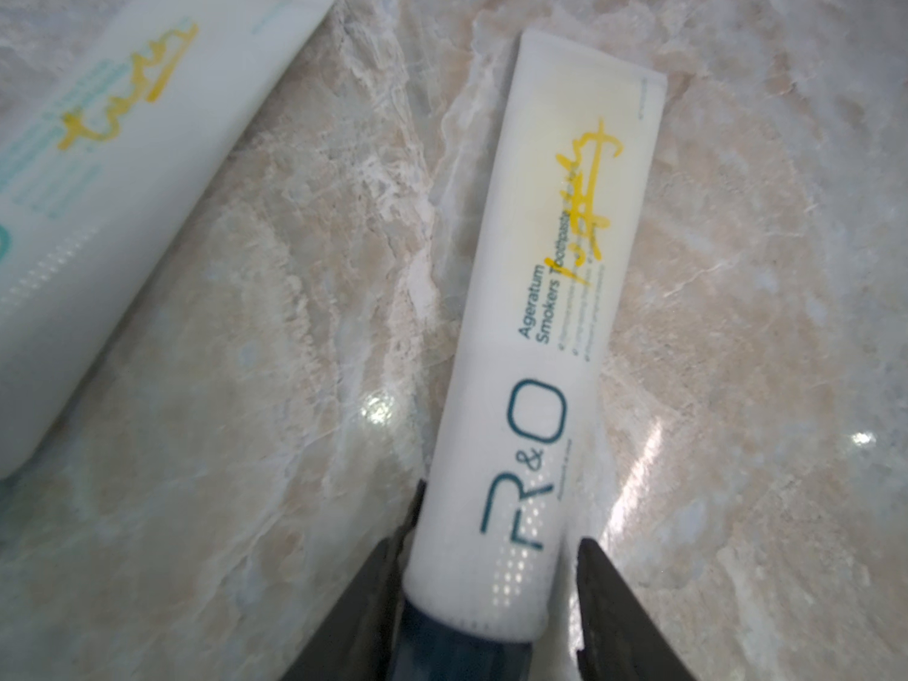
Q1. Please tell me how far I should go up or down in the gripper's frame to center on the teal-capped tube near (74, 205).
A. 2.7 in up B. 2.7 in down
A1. A. 2.7 in up

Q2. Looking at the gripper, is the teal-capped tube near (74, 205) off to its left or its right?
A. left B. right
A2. A. left

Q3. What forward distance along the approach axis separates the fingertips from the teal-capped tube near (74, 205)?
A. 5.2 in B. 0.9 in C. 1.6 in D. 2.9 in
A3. B. 0.9 in

